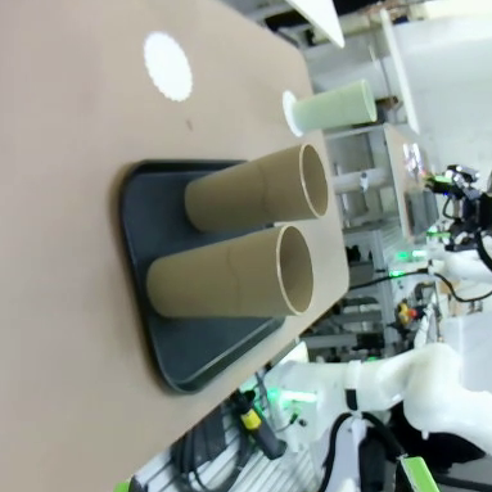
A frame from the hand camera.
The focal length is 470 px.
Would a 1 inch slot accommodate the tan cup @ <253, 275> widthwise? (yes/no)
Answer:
no
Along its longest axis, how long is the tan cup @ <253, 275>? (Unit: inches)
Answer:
about 6.6 inches
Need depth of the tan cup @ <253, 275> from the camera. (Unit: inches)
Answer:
about 16.0 inches
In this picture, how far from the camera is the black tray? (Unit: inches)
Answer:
about 21.2 inches
